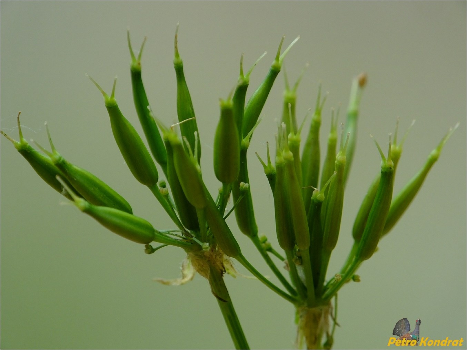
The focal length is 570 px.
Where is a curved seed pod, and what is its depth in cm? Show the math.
Position in the image: (143, 109)
Endpoints: (126, 31), (164, 172)
Size in the image = √((164 − 126)² + (172 − 31)²) = 146 px
Real size ≈ 1.2 cm
Depth = focal length × real size / size in the image = 570 × 1.2 / 146 = 4.7 cm
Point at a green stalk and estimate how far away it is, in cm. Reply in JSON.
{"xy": [265, 279], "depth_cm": 4.8}
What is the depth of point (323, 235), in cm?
4.8
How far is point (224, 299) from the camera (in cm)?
4.7
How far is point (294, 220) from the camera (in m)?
0.045
